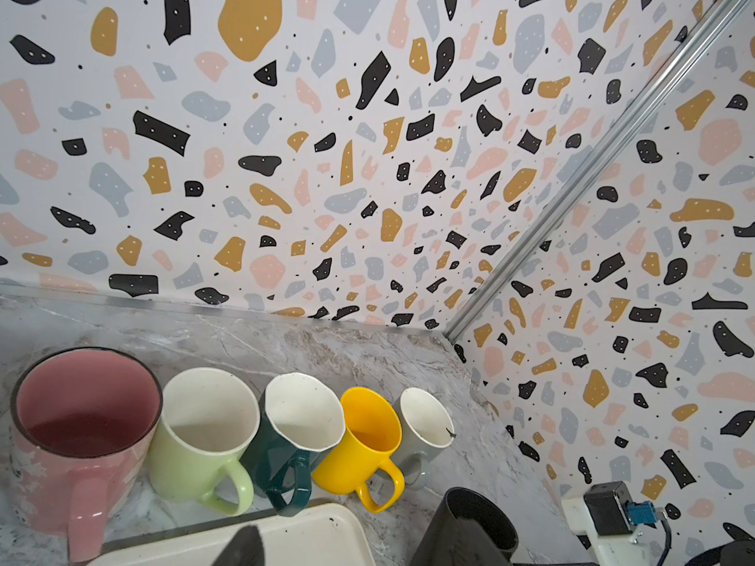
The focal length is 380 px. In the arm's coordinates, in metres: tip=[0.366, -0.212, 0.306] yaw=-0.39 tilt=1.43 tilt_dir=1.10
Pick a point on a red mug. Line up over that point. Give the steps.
Red mug: at (89, 395)
Going straight down, the gripper lands: below the picture
Offset right in the picture ≈ -0.125 m
Offset up in the picture ≈ 0.173 m
Picture right, in the arm's axes = (cos(yaw), sin(yaw)) = (cos(-0.39), sin(-0.39)) = (0.925, -0.380)
Picture up, in the arm's axes = (-sin(yaw), cos(yaw)) = (0.380, 0.925)
Move = offset right × picture right + offset up × picture up = -0.125 × (0.925, -0.380) + 0.173 × (0.380, 0.925) = (-0.050, 0.208) m
New position = tip + move = (0.366, -0.212) + (-0.050, 0.208) = (0.316, -0.004) m
Length of the move = √((-0.050)² + 0.208²) = 0.214 m
Lined up already (within 0.02 m)? 0.214 ≥ 0.02, so no
